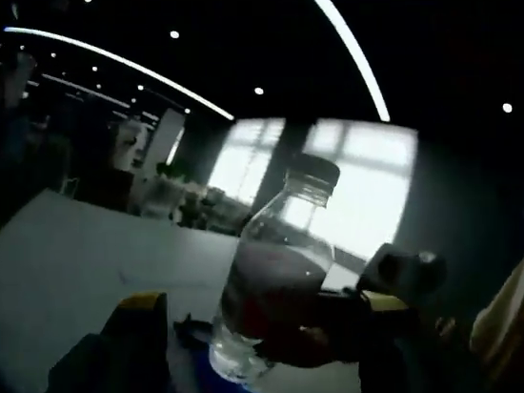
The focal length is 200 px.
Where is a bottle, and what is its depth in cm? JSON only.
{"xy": [281, 258], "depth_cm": 10.4}
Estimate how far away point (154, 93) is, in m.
3.938
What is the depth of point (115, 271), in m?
0.435
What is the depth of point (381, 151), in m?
2.141
